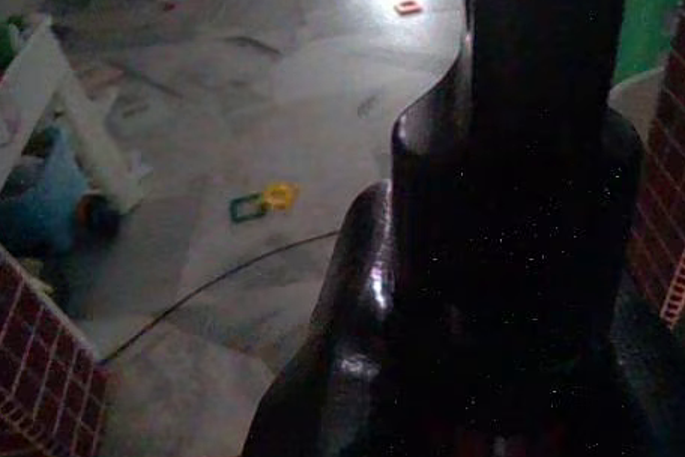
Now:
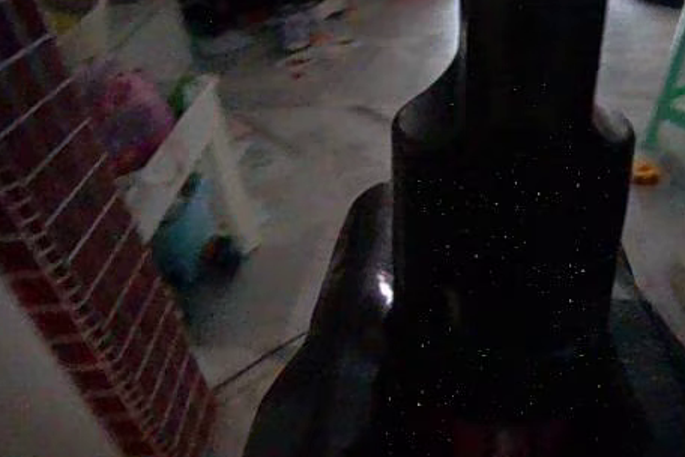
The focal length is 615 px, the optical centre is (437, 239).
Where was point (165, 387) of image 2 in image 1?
[32, 372]
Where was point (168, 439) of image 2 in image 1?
[47, 426]
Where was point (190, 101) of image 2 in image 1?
[17, 48]
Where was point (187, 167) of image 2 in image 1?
[25, 125]
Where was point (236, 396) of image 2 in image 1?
[128, 367]
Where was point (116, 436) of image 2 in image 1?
out of view
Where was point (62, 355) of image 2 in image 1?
out of view
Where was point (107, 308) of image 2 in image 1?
out of view
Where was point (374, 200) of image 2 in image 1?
on the gripper
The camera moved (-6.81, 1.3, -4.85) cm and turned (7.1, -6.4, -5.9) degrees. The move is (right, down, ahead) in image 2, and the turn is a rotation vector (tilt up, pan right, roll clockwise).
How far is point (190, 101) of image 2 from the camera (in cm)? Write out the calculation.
In image 1: (17, 48)
Lens distortion: small
With the camera's turn undone = (17, 48) rotated by (-7.1, 6.4, 5.9) degrees = (138, 104)
Shift in x = 138 - 190 = -52 px
Pixels from centre = 138 - 437 = -299 px
Depth = (focal length · move right - pixels from centre · move ahead) / shift = (615 · (-6.81) - (-299) · (-4.85)) / (-52) = (-4188.15 - 1450.15) / (-52) = -5638.3 / (-52) = 108.4 cm
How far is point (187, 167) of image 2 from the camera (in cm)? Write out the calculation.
In image 1: (25, 125)
Lens distortion: small
With the camera's turn undone = (25, 125) rotated by (-7.1, 6.4, 5.9) degrees = (133, 172)
Shift in x = 133 - 187 = -54 px
Pixels from centre = 133 - 437 = -304 px
Depth = (focal length · move right - pixels from centre · move ahead) / shift = (615 · (-6.81) - (-304) · (-4.85)) / (-54) = (-4188.15 - 1474.4) / (-54) = -5662.55 / (-54) = 104.9 cm
